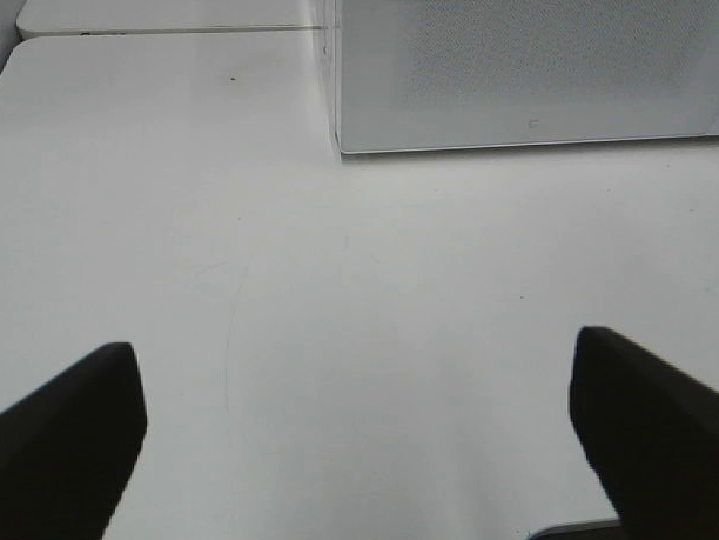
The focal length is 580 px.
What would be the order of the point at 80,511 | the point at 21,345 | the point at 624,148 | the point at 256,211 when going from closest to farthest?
1. the point at 80,511
2. the point at 21,345
3. the point at 256,211
4. the point at 624,148

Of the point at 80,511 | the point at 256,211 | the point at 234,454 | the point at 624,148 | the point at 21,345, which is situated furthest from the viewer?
the point at 624,148

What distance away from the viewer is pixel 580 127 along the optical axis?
0.556 metres

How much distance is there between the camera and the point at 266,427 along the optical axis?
0.385m

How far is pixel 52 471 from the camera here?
0.294 feet

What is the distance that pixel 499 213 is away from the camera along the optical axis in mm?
517

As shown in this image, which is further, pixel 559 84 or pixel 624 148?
pixel 624 148

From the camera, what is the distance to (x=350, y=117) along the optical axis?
51.6 cm

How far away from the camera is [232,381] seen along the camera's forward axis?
15.99 inches

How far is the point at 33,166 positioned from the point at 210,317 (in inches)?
10.23

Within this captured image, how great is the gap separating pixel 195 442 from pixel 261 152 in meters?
0.295

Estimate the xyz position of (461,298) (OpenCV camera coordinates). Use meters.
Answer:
(0.080, 0.022, 0.455)

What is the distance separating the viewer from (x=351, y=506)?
0.355 m

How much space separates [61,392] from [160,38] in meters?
0.710

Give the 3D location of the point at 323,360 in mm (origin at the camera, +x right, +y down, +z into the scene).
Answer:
(-26, 65, 418)

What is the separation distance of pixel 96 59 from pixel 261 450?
1.734ft

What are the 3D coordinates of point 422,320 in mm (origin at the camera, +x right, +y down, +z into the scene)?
(48, 38, 441)

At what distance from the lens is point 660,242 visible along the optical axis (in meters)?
0.497

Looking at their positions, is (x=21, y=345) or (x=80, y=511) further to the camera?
(x=21, y=345)

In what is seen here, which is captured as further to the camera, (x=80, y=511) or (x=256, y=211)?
(x=256, y=211)

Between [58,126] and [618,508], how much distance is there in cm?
62.7

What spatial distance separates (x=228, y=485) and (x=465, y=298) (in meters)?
0.218

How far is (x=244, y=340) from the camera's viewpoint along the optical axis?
1.405 ft
